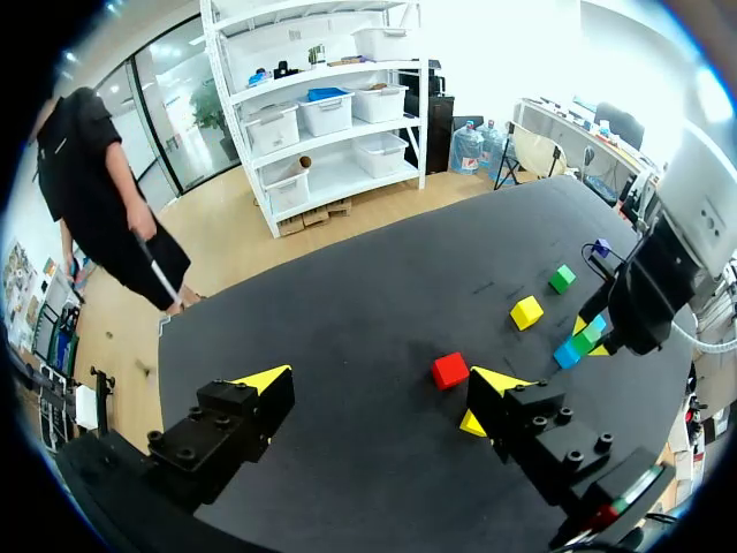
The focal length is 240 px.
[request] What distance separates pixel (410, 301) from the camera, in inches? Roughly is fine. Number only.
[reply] 13
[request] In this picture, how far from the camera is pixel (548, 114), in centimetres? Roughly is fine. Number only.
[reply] 152
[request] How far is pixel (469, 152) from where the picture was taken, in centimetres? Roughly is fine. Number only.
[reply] 173
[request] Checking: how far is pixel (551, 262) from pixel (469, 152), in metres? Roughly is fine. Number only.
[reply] 1.78
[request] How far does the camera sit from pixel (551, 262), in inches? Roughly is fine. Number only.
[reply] 14
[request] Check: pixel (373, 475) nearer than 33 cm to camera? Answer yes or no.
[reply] yes
